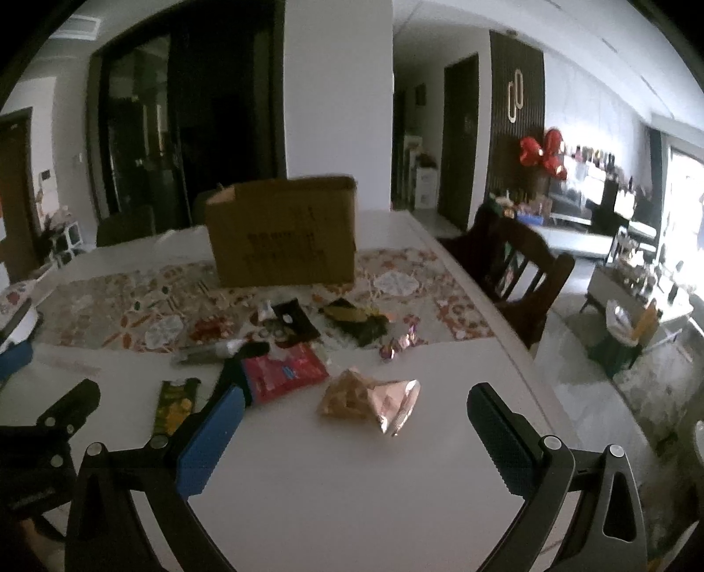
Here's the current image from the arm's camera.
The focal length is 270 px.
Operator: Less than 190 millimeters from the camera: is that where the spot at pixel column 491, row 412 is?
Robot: Yes.
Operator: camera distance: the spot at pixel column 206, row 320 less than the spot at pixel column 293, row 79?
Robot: Yes.
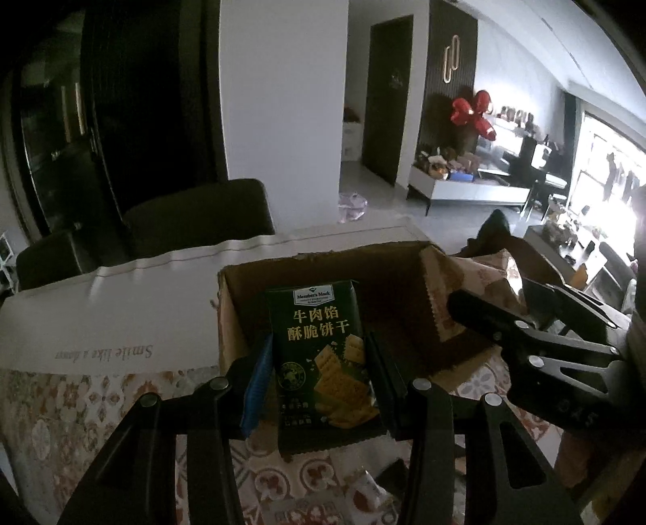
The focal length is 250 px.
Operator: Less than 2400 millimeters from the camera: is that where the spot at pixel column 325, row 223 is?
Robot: Yes.
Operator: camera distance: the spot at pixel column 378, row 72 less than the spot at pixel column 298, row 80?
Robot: No.
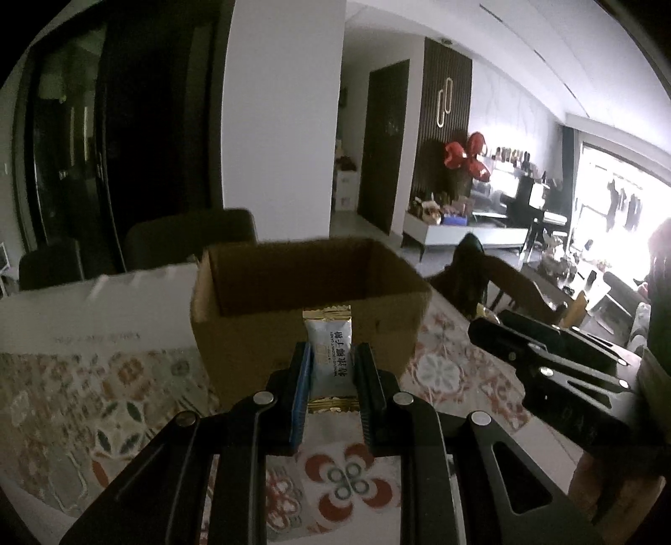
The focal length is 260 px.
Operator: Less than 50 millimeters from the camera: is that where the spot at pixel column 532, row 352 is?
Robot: No.
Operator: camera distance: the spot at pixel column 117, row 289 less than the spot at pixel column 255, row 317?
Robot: No.
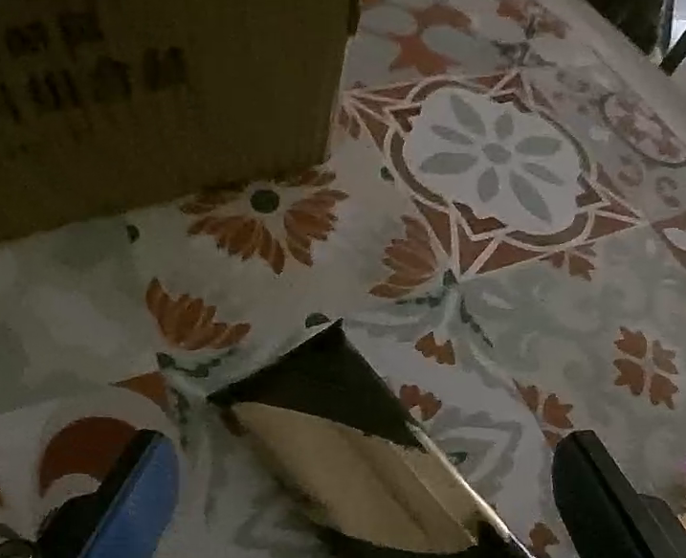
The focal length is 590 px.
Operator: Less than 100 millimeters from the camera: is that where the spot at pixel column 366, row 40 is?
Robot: No.
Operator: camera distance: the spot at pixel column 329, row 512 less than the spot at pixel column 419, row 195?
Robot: Yes.
